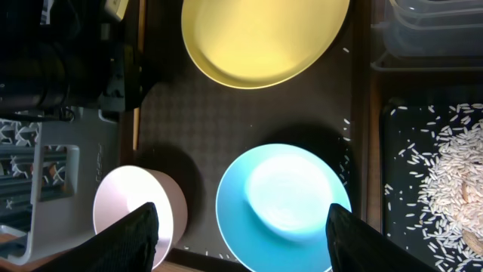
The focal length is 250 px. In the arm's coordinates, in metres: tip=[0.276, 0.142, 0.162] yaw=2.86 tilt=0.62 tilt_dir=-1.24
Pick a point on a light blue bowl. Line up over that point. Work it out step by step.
Light blue bowl: pixel (283, 204)
Going straight down, the gripper lands at: (301, 180)
Offset right in the image ≈ -0.018 m
Offset up in the image ≈ -0.026 m
Image right, in the arm's axes = (cos(yaw), sin(yaw)) = (cos(2.86), sin(2.86)) = (-0.961, 0.278)
Image up, in the arm's axes = (-sin(yaw), cos(yaw)) = (-0.278, -0.961)
Move = offset right × image right + offset up × image up = -0.018 × (-0.961, 0.278) + (-0.026) × (-0.278, -0.961) = (0.025, 0.020) m
Goal = tip + move = (0.276, 0.142) + (0.025, 0.020) = (0.301, 0.162) m
Distance to move = √(0.025² + 0.020²) = 0.032 m
Lined up before moving (within 0.02 m)? 0.032 ≥ 0.02, so no
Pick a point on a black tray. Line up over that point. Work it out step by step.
Black tray: pixel (402, 214)
Going straight down, the gripper lands at: (301, 180)
Offset right in the image ≈ 0.088 m
Offset up in the image ≈ -0.028 m
Image right, in the arm's axes = (cos(yaw), sin(yaw)) = (cos(2.86), sin(2.86)) = (-0.961, 0.278)
Image up, in the arm's axes = (-sin(yaw), cos(yaw)) = (-0.278, -0.961)
Move = offset right × image right + offset up × image up = 0.088 × (-0.961, 0.278) + (-0.028) × (-0.278, -0.961) = (-0.077, 0.051) m
Goal = tip + move = (0.276, 0.142) + (-0.077, 0.051) = (0.199, 0.193) m
Distance to move = √((-0.077)² + 0.051²) = 0.092 m
Lined up before moving (within 0.02 m)? 0.092 ≥ 0.02, so no
